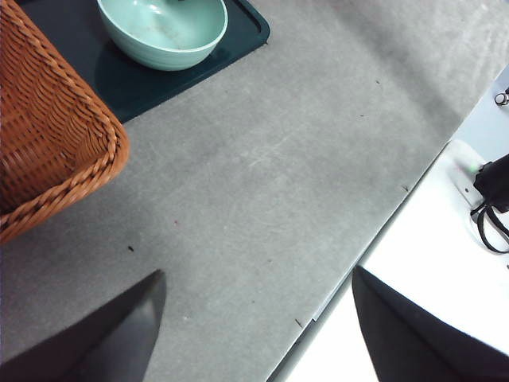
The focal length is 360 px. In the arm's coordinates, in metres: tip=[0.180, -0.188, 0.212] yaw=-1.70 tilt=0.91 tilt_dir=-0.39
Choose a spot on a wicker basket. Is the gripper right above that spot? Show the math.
Wicker basket: at (64, 145)
Spot straight below the gripper: (186, 343)
Error right in the picture ≈ -0.115 m
Error up in the picture ≈ 0.143 m
Picture right, in the arm's axes = (cos(yaw), sin(yaw)) = (cos(-1.70), sin(-1.70)) = (-0.129, -0.992)
Picture up, in the arm's axes = (-sin(yaw), cos(yaw)) = (0.992, -0.129)
Move = error right · picture right + error up · picture up = -0.115 · (-0.129, -0.992) + 0.143 · (0.992, -0.129) = (0.157, 0.096) m
Goal = tip + move = (0.180, -0.188) + (0.157, 0.096) = (0.337, -0.092) m
Length of the move = √(0.157² + 0.096²) = 0.184 m
Lined up (within 0.02 m)? 0.184 ≥ 0.02, so no
